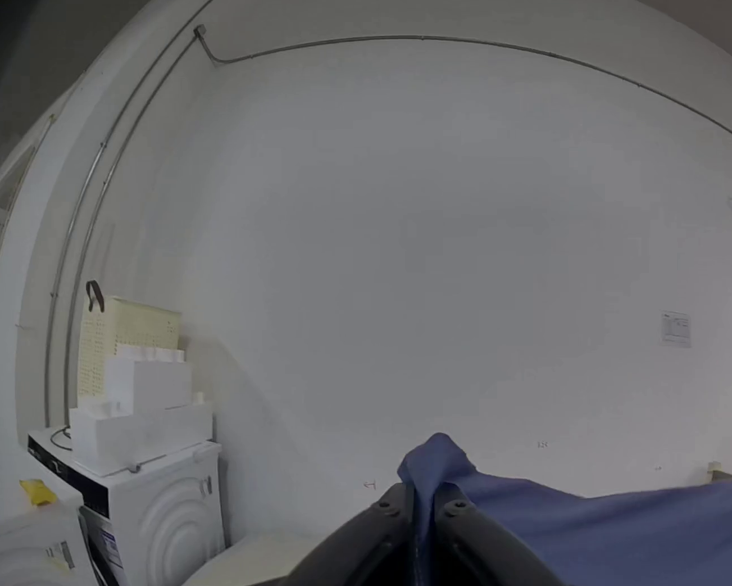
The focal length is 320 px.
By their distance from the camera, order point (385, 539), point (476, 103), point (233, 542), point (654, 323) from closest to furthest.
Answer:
point (385, 539) → point (654, 323) → point (233, 542) → point (476, 103)

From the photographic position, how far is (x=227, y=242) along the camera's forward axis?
1.420 meters

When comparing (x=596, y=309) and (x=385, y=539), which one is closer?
(x=385, y=539)

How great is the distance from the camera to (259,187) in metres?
1.461

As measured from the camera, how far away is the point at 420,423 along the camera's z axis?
107.5cm

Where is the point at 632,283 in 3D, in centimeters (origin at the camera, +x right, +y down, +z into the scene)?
(112.5, -9.0, 104.2)

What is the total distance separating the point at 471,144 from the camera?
1318mm

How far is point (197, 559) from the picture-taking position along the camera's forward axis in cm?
77.5

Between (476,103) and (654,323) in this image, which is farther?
(476,103)

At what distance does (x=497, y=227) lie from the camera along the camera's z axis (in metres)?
1.204

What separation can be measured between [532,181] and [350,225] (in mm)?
810

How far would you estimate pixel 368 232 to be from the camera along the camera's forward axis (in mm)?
1296

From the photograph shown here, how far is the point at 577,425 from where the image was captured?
95.3cm

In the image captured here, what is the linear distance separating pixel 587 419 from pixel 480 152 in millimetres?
1233

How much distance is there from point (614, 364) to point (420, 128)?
1.349m

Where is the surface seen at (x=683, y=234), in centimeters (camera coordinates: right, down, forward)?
(154.1, -39.1, 103.9)

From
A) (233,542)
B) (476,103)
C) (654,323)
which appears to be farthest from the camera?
(476,103)

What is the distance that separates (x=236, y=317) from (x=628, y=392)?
5.531 feet

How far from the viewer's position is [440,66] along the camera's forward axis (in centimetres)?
147.3

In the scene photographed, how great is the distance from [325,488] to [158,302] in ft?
3.904

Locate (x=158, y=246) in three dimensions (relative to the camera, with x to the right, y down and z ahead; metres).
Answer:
(-1.114, -0.286, 1.505)

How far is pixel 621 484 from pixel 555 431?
42.8 cm

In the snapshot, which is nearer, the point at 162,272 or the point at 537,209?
the point at 537,209
